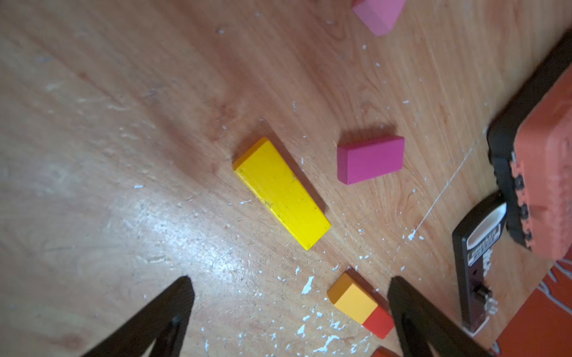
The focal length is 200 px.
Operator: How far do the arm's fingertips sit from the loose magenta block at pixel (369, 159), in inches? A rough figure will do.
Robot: 4 inches
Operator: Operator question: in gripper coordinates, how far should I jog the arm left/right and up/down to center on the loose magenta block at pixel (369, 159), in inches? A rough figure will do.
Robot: 3 inches right / 1 inch up
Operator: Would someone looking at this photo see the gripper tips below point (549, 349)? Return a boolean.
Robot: false
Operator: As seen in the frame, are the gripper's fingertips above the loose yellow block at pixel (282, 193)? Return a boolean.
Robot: false
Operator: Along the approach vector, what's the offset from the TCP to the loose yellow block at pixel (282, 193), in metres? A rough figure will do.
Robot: 0.06 metres
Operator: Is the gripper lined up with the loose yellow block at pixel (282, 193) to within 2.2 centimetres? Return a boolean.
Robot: true
